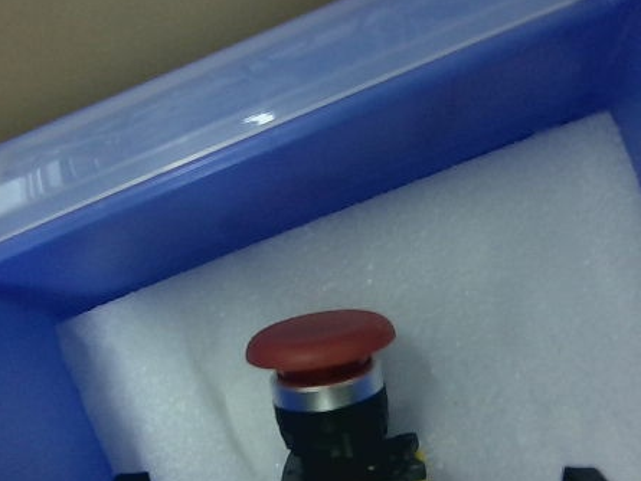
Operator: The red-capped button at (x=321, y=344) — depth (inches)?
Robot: 6.2 in
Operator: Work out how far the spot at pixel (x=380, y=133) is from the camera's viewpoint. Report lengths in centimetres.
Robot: 16.4 cm
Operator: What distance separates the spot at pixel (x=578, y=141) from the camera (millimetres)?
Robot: 188 mm
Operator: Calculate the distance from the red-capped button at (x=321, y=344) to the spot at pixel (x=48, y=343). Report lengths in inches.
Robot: 3.4 in
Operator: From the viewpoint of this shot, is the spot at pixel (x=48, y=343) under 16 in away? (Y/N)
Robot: Y
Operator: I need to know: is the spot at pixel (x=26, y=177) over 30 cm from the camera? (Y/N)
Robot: N
